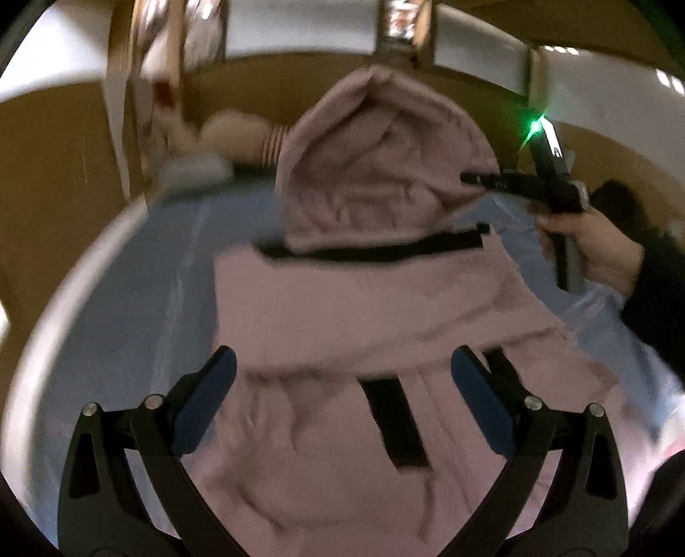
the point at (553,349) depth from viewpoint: 27 cm
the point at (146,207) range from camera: 65 cm
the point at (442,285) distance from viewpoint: 31 cm
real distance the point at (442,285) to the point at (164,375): 37 cm
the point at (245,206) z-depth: 65 cm
